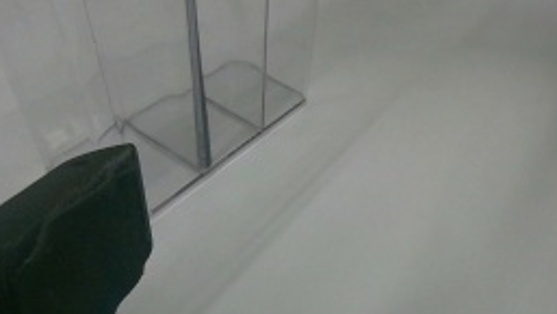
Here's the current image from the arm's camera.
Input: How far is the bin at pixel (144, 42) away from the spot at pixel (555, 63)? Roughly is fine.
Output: ~30 cm
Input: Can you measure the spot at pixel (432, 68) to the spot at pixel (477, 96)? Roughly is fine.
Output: ~4 cm
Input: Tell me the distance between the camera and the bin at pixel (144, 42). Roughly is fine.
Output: ~16 cm
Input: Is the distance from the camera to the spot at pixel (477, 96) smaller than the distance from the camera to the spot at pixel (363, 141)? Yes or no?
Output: No
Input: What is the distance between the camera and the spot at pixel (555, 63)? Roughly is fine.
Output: ~33 cm
